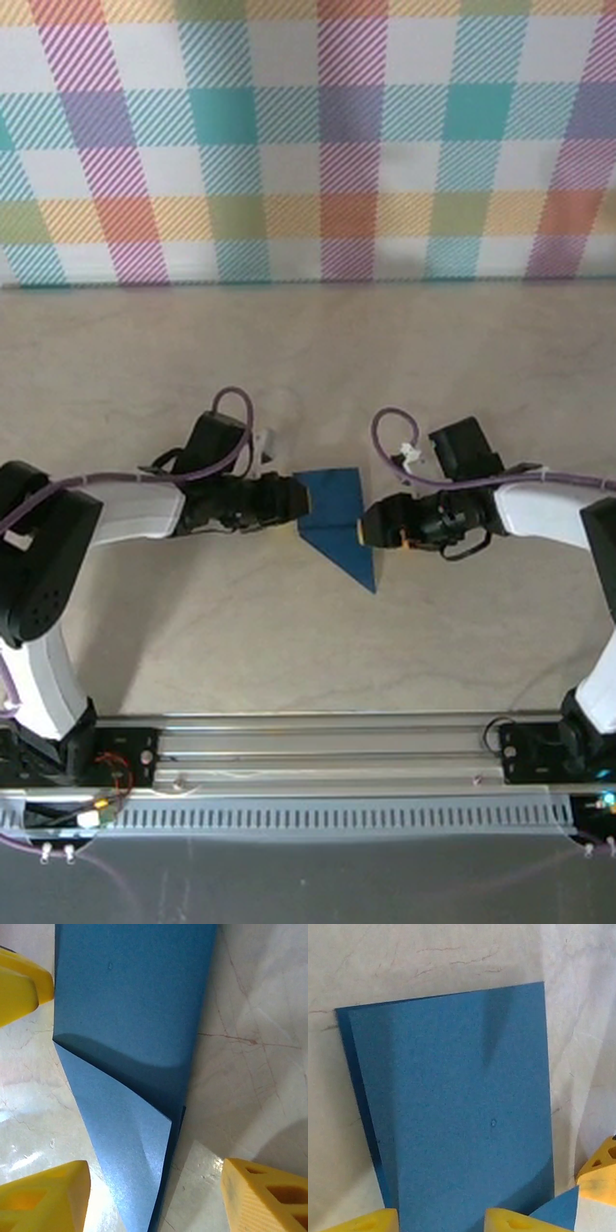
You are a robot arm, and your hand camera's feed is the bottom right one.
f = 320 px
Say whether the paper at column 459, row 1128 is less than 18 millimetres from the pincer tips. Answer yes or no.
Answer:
no
